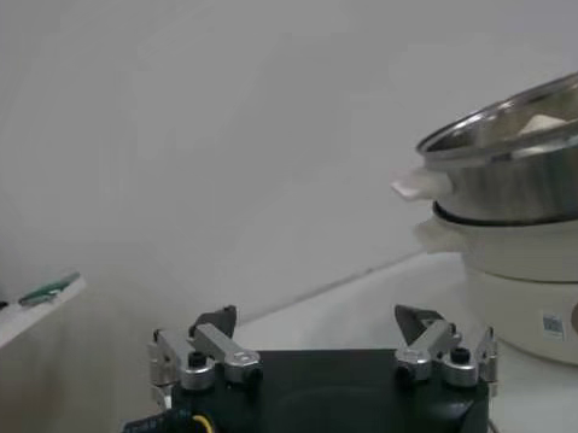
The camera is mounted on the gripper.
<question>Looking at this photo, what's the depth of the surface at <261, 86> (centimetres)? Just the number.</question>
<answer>66.9</answer>
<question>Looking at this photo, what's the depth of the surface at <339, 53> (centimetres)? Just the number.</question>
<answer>65.5</answer>
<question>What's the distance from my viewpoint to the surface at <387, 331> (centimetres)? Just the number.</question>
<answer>52.4</answer>
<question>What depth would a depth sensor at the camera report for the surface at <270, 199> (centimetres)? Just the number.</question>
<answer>70.9</answer>
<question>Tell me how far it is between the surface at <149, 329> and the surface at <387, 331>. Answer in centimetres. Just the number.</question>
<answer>47.7</answer>
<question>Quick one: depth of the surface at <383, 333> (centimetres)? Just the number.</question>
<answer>52.2</answer>
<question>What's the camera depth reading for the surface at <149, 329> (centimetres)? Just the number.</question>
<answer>77.0</answer>
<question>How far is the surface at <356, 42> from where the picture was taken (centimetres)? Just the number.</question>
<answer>65.0</answer>
